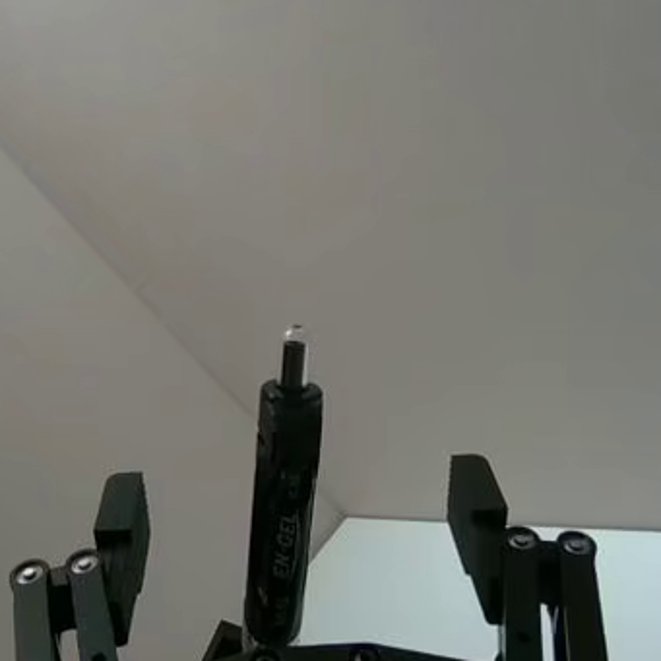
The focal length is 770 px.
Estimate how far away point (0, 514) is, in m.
0.745
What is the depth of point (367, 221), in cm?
50.3
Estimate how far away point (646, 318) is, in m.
0.408
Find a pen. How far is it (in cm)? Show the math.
Pixel: (285, 497)
Opposite edges: (254, 490), (314, 494)
Apparent size = √((314 − 254)² + (494 − 490)²) = 60 px
Real size ≈ 1.2 cm
Depth = focal length × real size / apparent size = 770 × 1.2 / 60 = 15.4 cm
